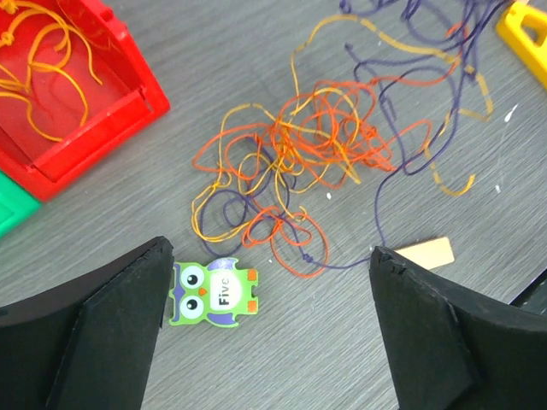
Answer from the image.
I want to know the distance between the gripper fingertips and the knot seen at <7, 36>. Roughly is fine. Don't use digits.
Twelve inches
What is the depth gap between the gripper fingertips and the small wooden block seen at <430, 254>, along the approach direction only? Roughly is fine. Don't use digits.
Four inches
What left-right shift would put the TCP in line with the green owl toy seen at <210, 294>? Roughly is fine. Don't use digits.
Left two inches
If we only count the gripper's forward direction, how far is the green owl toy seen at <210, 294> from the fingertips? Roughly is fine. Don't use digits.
Two inches
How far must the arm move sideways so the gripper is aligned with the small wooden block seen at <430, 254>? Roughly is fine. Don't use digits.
Right six inches
